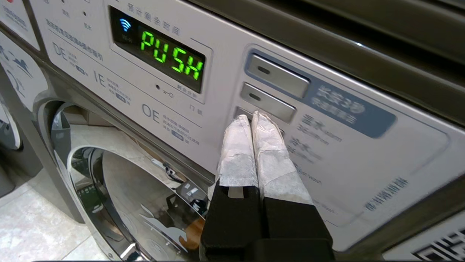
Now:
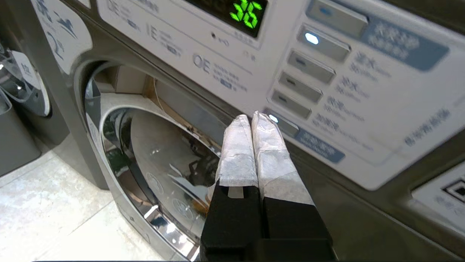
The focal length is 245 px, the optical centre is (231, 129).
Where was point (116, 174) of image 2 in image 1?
[92, 211]
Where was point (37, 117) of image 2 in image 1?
[8, 149]
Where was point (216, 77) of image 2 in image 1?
[167, 127]
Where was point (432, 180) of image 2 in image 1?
[402, 243]
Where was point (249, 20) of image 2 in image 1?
[191, 74]
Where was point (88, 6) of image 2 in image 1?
[38, 49]
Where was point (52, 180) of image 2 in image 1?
[26, 215]
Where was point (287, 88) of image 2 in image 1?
hidden
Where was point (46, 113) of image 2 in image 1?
[17, 146]
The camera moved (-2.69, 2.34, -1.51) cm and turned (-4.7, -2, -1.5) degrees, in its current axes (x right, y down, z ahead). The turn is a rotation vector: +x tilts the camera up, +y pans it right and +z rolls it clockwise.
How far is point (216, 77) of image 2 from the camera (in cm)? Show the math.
In image 1: (167, 127)
Lens distortion: small
Without the rotation = (167, 127) rotated by (4.7, 2, 1.5) degrees = (176, 105)
Shift in x = 176 - 216 = -40 px
Pixels from centre = 176 - 231 = -55 px
Depth = (focal length · move right - pixels from centre · move ahead) / shift = (245 · (-2.69) - (-55) · (-1.51)) / (-40) = (-659.05 - 83.05) / (-40) = -742.1 / (-40) = 18.6 cm
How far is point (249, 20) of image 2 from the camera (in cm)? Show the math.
In image 1: (191, 74)
Lens distortion: small
Without the rotation = (191, 74) rotated by (4.7, 2, 1.5) degrees = (201, 52)
Shift in x = 201 - 249 = -48 px
Pixels from centre = 201 - 231 = -30 px
Depth = (focal length · move right - pixels from centre · move ahead) / shift = (245 · (-2.69) - (-30) · (-1.51)) / (-48) = (-659.05 - 45.3) / (-48) = -704.35 / (-48) = 14.7 cm
